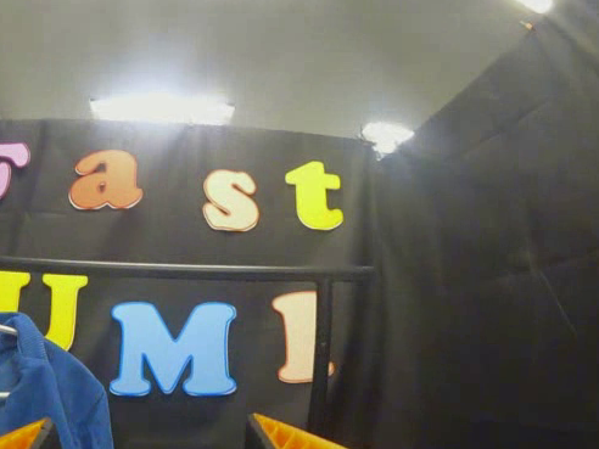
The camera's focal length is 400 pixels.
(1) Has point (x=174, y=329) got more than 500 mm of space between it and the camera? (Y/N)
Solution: Y
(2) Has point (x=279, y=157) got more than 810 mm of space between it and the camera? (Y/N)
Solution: Y
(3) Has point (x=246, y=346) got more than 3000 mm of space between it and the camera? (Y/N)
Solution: N
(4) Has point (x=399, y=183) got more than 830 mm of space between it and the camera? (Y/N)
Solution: Y
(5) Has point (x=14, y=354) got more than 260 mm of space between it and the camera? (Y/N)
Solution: Y
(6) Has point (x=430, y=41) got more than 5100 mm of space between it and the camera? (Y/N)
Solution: N
